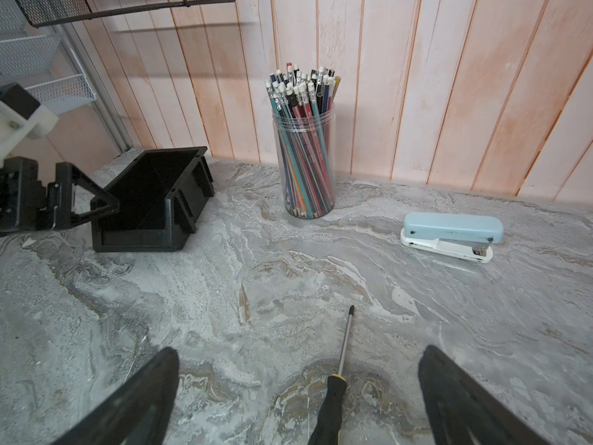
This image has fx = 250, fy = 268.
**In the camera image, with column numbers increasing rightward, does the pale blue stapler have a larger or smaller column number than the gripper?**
larger

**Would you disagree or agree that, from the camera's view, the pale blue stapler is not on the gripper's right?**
disagree

